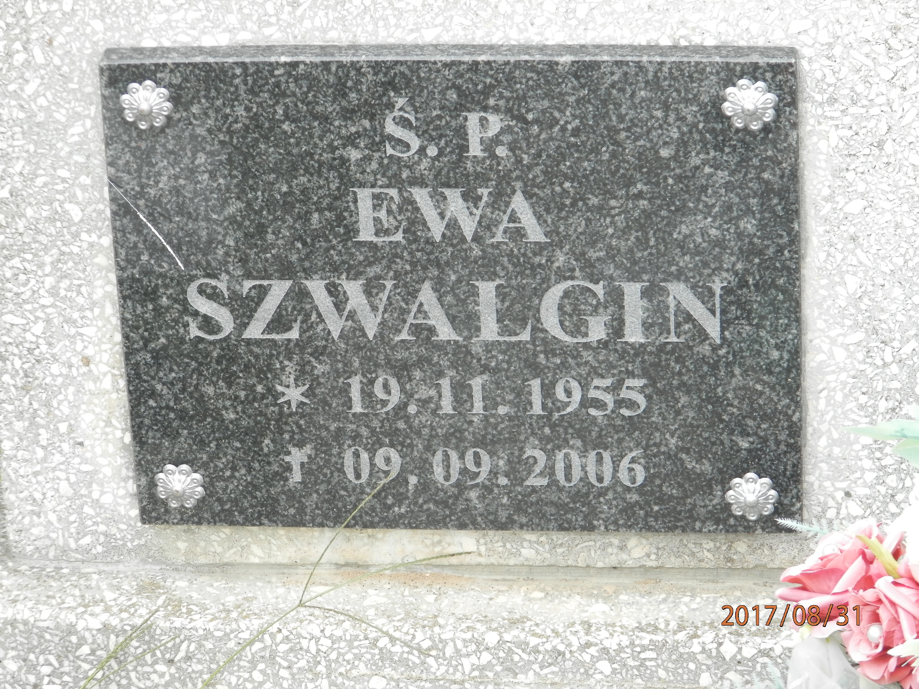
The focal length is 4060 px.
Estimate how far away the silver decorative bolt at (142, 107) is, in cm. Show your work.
Edges: (121, 104), (172, 104)
Actual span ≈ 3.0 cm
Apparent span = 172 − 121 = 51 px
Depth = focal length × actual span / apparent span = 4060 × 3.0 / 51 = 238.8 cm
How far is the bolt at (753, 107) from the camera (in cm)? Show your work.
Edges: (721, 104), (776, 104)
Actual span ≈ 3.1 cm
Apparent span = 776 − 721 = 55 px
Depth = focal length × actual span / apparent span = 4060 × 3.1 / 55 = 228.8 cm
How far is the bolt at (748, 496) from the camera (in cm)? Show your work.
Edges: (724, 496), (779, 496)
Actual span ≈ 3.2 cm
Apparent span = 779 − 724 = 55 px
Depth = focal length × actual span / apparent span = 4060 × 3.2 / 55 = 236.2 cm
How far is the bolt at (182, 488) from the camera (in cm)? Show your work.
Edges: (154, 479), (203, 479)
Actual span ≈ 3.0 cm
Apparent span = 203 − 154 = 49 px
Depth = focal length × actual span / apparent span = 4060 × 3.0 / 49 = 248.6 cm
